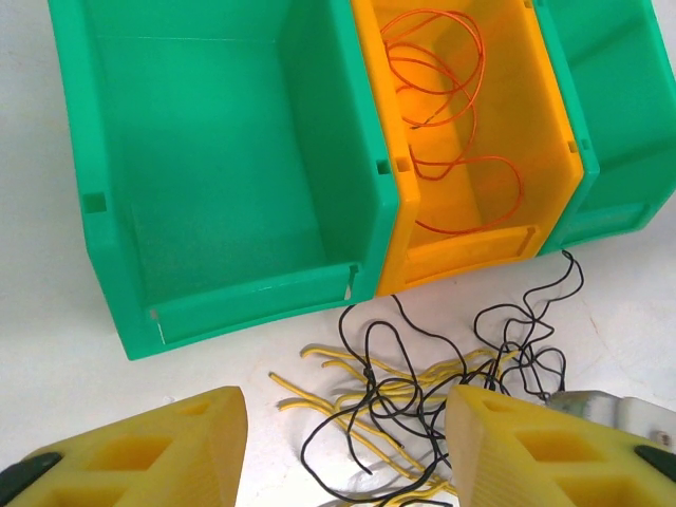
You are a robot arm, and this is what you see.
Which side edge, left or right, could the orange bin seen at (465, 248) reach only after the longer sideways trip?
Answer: Left
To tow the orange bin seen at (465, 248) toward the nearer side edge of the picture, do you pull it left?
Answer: No
